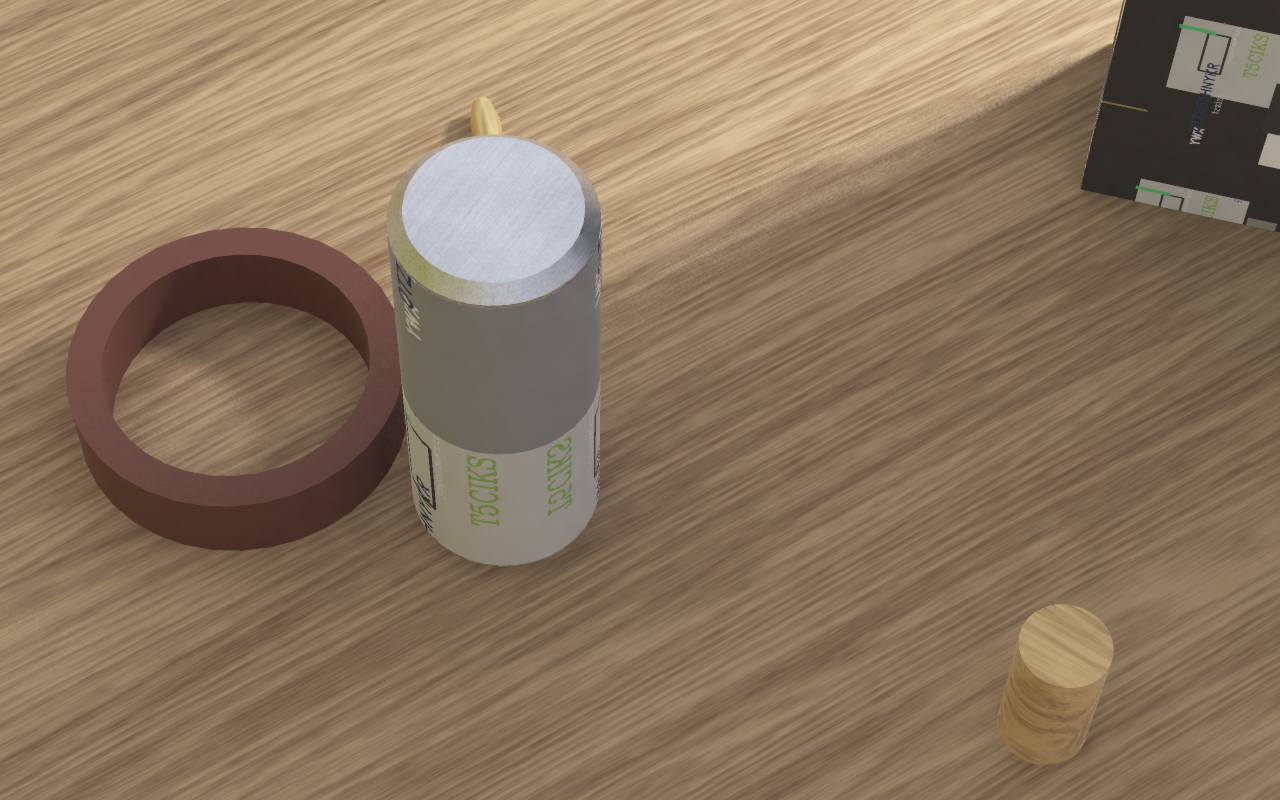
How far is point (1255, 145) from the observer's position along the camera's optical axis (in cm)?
81.9

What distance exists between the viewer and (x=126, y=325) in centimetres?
80.3

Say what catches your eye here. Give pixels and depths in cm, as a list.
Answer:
- cylinder (1054, 684): 71.2 cm

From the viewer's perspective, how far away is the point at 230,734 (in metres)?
0.75

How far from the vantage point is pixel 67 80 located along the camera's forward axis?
0.87 meters

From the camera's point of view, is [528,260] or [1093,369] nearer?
[528,260]

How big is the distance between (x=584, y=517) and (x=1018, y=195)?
0.18 m

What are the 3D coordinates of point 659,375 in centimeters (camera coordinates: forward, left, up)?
(81.6, -0.6, 0.7)

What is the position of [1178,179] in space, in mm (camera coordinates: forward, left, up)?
(840, -163, 67)

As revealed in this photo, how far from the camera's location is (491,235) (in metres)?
0.68

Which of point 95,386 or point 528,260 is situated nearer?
point 528,260

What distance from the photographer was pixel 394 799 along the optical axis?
740 mm

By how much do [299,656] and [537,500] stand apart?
80 mm

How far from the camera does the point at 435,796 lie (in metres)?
0.74

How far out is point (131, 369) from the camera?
0.81 meters

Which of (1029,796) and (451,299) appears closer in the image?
(451,299)

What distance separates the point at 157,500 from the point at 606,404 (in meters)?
0.13

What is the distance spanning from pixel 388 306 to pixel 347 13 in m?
0.14
